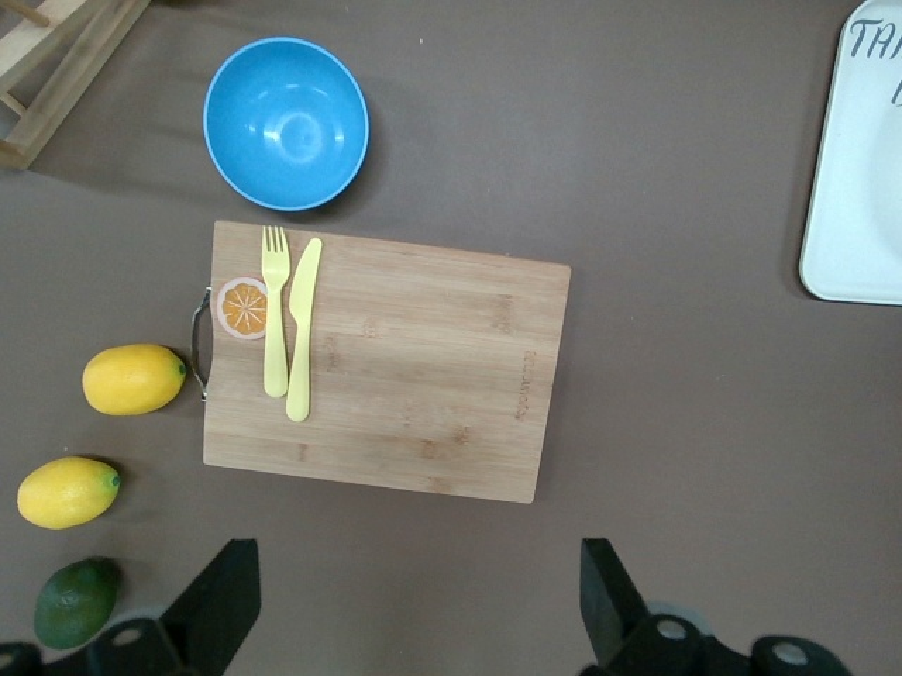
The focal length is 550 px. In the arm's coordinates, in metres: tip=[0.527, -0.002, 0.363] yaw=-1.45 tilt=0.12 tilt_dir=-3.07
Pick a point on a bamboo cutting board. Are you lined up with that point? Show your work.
Bamboo cutting board: at (433, 341)
Spot straight below the gripper: (446, 332)
Offset right in the image ≈ -0.012 m
Offset up in the image ≈ -0.010 m
Image right, in the arm's axes = (cos(yaw), sin(yaw)) = (cos(-1.45), sin(-1.45)) = (0.121, -0.993)
Image up, in the arm's axes = (-sin(yaw), cos(yaw)) = (0.993, 0.121)
Move = offset right * image right + offset up * image up = -0.012 * (0.121, -0.993) + (-0.010) * (0.993, 0.121) = (-0.011, 0.011) m
Goal = tip + move = (0.527, -0.002) + (-0.011, 0.011) = (0.516, 0.009) m
Length of the move = sqrt((-0.011)^2 + 0.011^2) = 0.016 m
Lined up (within 0.02 m)? 0.016 < 0.02, so yes
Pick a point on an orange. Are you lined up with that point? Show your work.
Orange: at (243, 296)
Spot straight below the gripper: (446, 332)
Offset right in the image ≈ -0.187 m
Offset up in the image ≈ 0.037 m
Image right, in the arm's axes = (cos(yaw), sin(yaw)) = (cos(-1.45), sin(-1.45)) = (0.121, -0.993)
Image up, in the arm's axes = (-sin(yaw), cos(yaw)) = (0.993, 0.121)
Move = offset right * image right + offset up * image up = -0.187 * (0.121, -0.993) + 0.037 * (0.993, 0.121) = (0.014, 0.190) m
Goal = tip + move = (0.527, -0.002) + (0.014, 0.190) = (0.541, 0.188) m
Length of the move = sqrt(0.014^2 + 0.190^2) = 0.191 m
Lined up (within 0.02 m)? 0.191 >= 0.02, so no
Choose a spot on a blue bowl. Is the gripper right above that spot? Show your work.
Blue bowl: at (286, 120)
Spot straight below the gripper: (446, 332)
Offset right in the image ≈ -0.138 m
Offset up in the image ≈ 0.191 m
Image right, in the arm's axes = (cos(yaw), sin(yaw)) = (cos(-1.45), sin(-1.45)) = (0.121, -0.993)
Image up, in the arm's axes = (-sin(yaw), cos(yaw)) = (0.993, 0.121)
Move = offset right * image right + offset up * image up = -0.138 * (0.121, -0.993) + 0.191 * (0.993, 0.121) = (0.173, 0.160) m
Goal = tip + move = (0.527, -0.002) + (0.173, 0.160) = (0.700, 0.158) m
Length of the move = sqrt(0.173^2 + 0.160^2) = 0.236 m
Lined up (within 0.02 m)? 0.236 >= 0.02, so no
